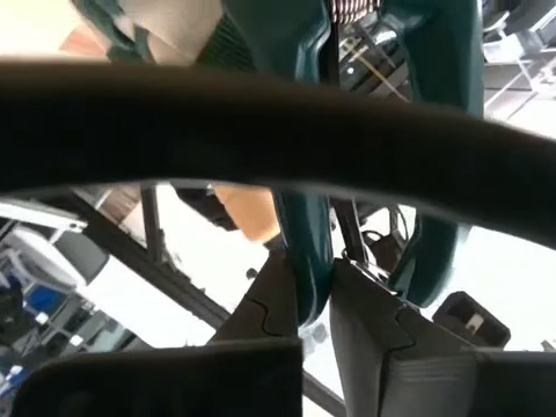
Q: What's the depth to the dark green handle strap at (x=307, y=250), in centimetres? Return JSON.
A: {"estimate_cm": 9}
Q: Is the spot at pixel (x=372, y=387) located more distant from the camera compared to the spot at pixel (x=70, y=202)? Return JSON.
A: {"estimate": false}
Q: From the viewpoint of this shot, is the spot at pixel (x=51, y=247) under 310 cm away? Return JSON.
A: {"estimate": true}
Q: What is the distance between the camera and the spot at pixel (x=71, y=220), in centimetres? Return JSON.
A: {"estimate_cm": 58}
